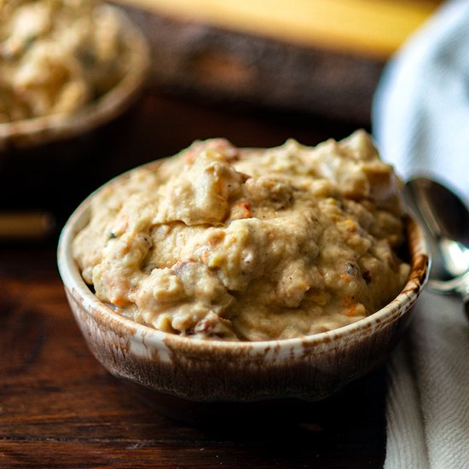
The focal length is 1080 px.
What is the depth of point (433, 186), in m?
0.461
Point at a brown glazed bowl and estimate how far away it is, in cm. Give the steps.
Pixel: (237, 358)
Endpoints: (83, 335), (390, 348)
Size in the image = √((390 − 83)² + (348 − 335)²) = 307 px
Real size ≈ 10.1 cm
Distance from the camera = focal length × real size / size in the image = 1080 × 10.1 / 307 = 35.5 cm
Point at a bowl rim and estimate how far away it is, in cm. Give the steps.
Pixel: (251, 346)
Endpoints: (62, 280), (413, 303)
Size in the image = √((413 − 62)² + (303 − 280)²) = 352 px
Real size ≈ 12.0 cm
Distance from the camera = focal length × real size / size in the image = 1080 × 12.0 / 352 = 36.8 cm
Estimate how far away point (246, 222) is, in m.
0.366
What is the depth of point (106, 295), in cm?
37.1
